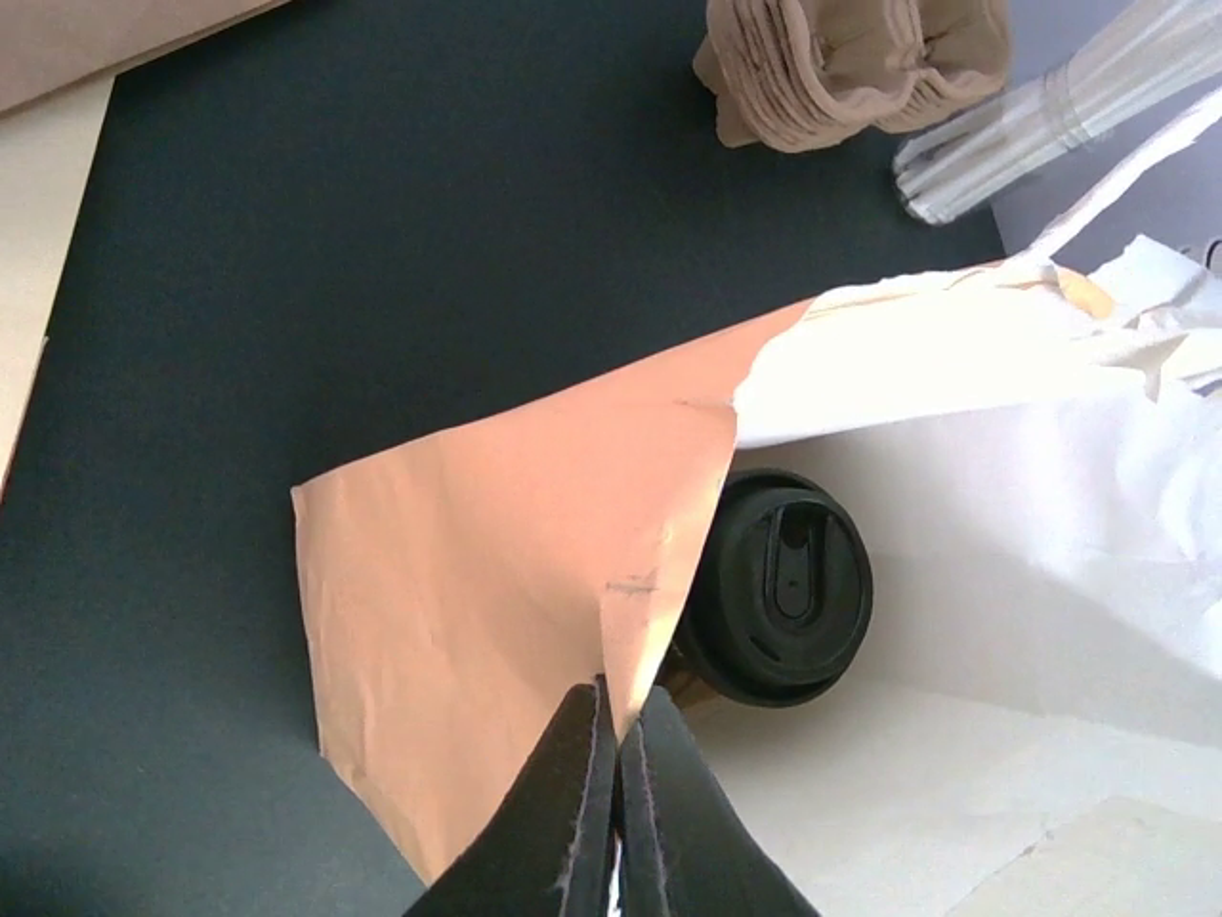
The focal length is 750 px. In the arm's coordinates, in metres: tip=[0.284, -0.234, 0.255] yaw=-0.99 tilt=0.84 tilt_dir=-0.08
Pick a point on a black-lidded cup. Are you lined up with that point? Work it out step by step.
Black-lidded cup: pixel (774, 583)
Spot straight below the gripper: (481, 689)
Offset right in the image ~ 0.139 m
Offset up in the image ~ 0.022 m
Image right, in the arm's axes = (cos(yaw), sin(yaw)) = (cos(-0.99), sin(-0.99)) = (0.549, -0.836)
Image up, in the arm's axes = (-sin(yaw), cos(yaw)) = (0.836, 0.549)
Move = offset right * image right + offset up * image up = 0.139 * (0.549, -0.836) + 0.022 * (0.836, 0.549) = (0.095, -0.104) m
Target = tip + move = (0.284, -0.234) + (0.095, -0.104) = (0.379, -0.338) m
Distance to move = sqrt(0.095**2 + (-0.104)**2) = 0.141 m
Lined up (within 0.02 m)? 0.141 >= 0.02, so no
